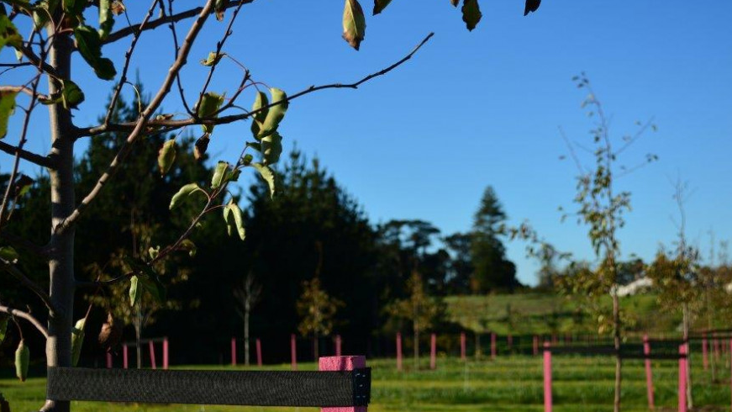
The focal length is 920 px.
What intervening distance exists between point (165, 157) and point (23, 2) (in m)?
0.61

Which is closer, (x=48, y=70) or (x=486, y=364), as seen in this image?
(x=48, y=70)

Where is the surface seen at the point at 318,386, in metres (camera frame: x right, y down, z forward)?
(-0.09, 0.32, 1.65)

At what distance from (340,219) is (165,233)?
8.07m

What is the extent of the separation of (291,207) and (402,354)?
5246 millimetres

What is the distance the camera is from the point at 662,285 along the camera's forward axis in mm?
10138

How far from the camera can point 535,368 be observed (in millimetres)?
18400

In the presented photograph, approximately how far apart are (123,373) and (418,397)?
10792 millimetres

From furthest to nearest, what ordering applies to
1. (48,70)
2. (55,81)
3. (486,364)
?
(486,364) → (55,81) → (48,70)

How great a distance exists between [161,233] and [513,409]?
35.2 feet

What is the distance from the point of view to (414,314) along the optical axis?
2299 centimetres

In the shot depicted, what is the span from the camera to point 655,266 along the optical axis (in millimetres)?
10374

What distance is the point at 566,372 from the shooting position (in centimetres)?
1726

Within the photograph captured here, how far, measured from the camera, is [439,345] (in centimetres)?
2597

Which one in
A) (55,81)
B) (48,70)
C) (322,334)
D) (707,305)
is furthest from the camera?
(322,334)

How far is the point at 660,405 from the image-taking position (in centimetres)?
1119

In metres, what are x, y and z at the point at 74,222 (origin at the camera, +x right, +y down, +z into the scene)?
(-0.61, 0.03, 1.95)

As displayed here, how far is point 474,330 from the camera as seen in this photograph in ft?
103

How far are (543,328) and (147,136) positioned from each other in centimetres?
3358

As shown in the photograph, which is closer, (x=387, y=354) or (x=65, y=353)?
(x=65, y=353)

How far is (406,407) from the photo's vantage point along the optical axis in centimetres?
1135

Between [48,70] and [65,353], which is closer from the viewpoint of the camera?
[48,70]

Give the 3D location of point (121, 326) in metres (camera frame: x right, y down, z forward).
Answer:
(-0.56, 0.28, 2.13)
